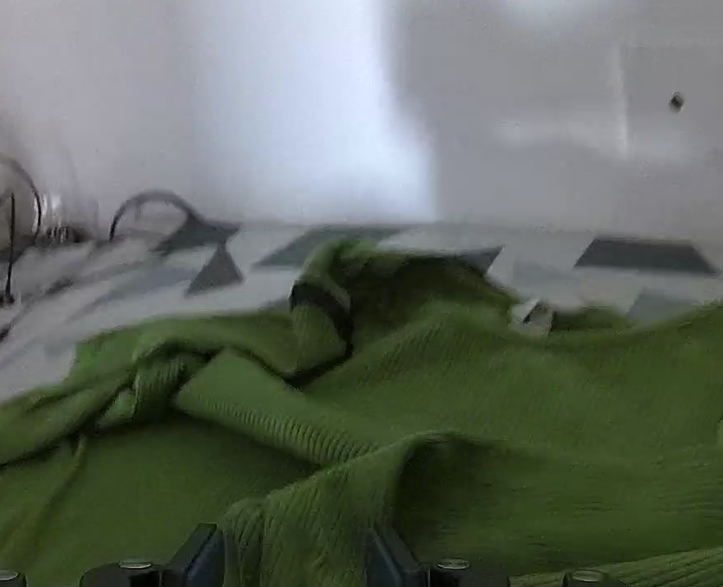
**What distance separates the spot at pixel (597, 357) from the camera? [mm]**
279 mm.

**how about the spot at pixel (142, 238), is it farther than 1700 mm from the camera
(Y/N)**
N.

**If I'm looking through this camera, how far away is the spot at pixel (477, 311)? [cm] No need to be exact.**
33 cm.

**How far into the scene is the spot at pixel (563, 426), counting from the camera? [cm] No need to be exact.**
24 cm.

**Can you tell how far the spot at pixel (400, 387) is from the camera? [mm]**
290 mm.

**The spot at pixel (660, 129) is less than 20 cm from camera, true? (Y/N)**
N.

